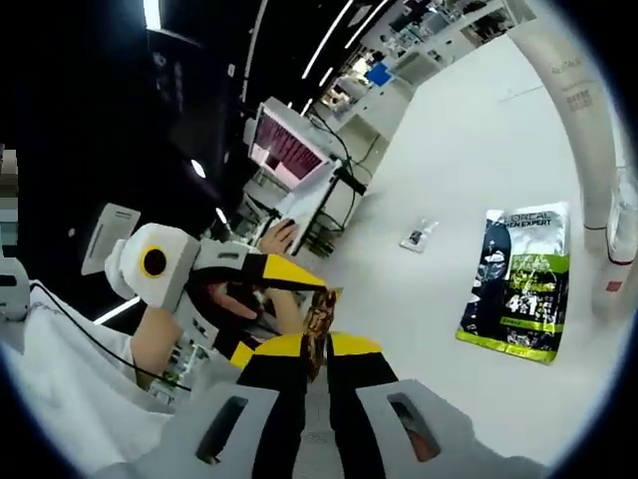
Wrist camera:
The distance between the lens and the small sachet located at (419, 235) is twelve inches.
The scene depth at the gold packet located at (319, 317) is five inches.
The actual distance between the gold packet located at (319, 317) and the small sachet located at (419, 235) is close to ten inches.
Comparing how far the spot at (275, 146) and the spot at (447, 295) are from the camera, the nearer is the spot at (447, 295).
The spot at (326, 94) sits one hundred eighty-three inches from the camera.
Between the spot at (376, 137) and the spot at (259, 347), the distance is one hundred fifty-nine inches.
The difference in camera distance, the spot at (376, 137) minus the spot at (414, 393), is one hundred thirty-three inches.
The camera is separated from the spot at (259, 347) by three inches.
